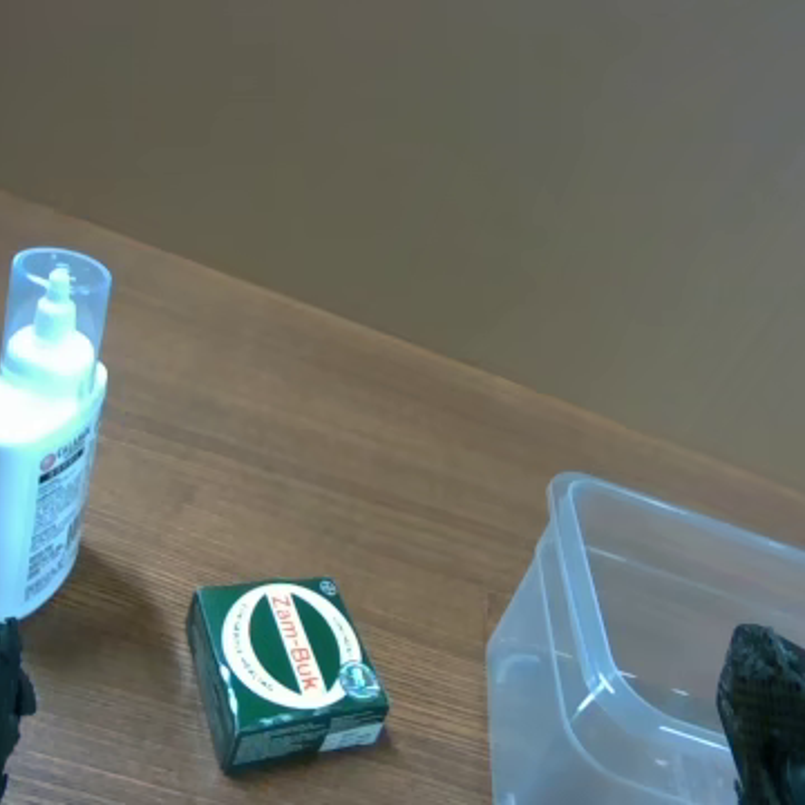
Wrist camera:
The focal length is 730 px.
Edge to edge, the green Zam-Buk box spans 6.3 cm.
